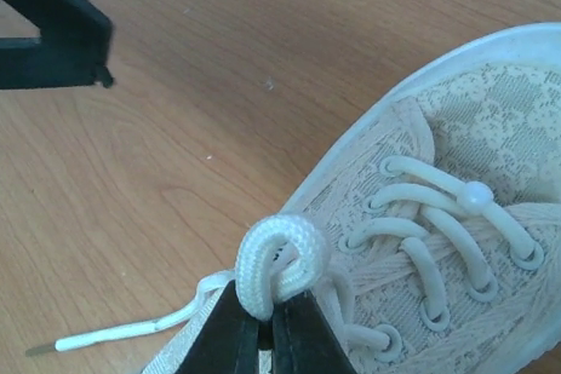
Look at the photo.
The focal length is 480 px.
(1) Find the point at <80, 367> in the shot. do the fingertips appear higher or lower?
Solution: higher
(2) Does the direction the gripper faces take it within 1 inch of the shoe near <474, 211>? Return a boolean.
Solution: false
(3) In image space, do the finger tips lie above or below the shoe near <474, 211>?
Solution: below
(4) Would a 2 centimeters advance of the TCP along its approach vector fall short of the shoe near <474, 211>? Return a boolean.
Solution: true
